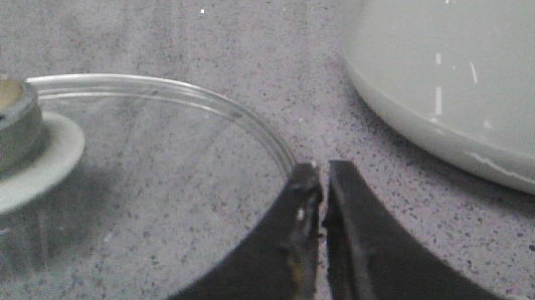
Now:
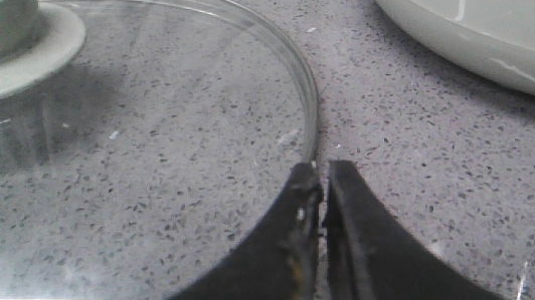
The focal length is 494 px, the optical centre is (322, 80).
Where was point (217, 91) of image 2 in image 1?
[208, 188]
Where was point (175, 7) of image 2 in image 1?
[169, 101]
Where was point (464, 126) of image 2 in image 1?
[445, 219]
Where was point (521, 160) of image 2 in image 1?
[499, 252]
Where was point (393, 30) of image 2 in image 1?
[376, 119]
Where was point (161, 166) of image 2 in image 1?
[153, 268]
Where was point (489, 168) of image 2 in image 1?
[469, 262]
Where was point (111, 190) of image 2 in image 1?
[104, 295]
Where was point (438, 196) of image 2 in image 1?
hidden
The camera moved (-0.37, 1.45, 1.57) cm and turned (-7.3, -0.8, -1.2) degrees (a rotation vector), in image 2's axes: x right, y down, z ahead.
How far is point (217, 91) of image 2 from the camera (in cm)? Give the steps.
In image 1: (208, 188)
Lens distortion: small
Without the rotation = (208, 188) rotated by (7.3, 0.8, 1.2) degrees = (216, 121)
Shift in y = 121 - 91 = 30 px
Pixels from centre = 121 - 80 = 41 px
Depth = (focal length * move down - pixels from centre * move ahead) / shift = (494 * 1.45 - 41 * 1.57) / 30 = (716.3 - 64.37) / 30 = 651.93 / 30 = 21.7 cm
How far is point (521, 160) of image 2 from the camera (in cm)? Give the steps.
In image 1: (499, 252)
Lens distortion: small
Without the rotation = (499, 252) rotated by (7.3, 0.8, 1.2) degrees = (497, 188)
Shift in y = 188 - 160 = 28 px
Pixels from centre = 188 - 80 = 108 px
Depth = (focal length * move down - pixels from centre * move ahead) / shift = (494 * 1.45 - 108 * 1.57) / 28 = (716.3 - 169.56) / 28 = 546.74 / 28 = 19.5 cm
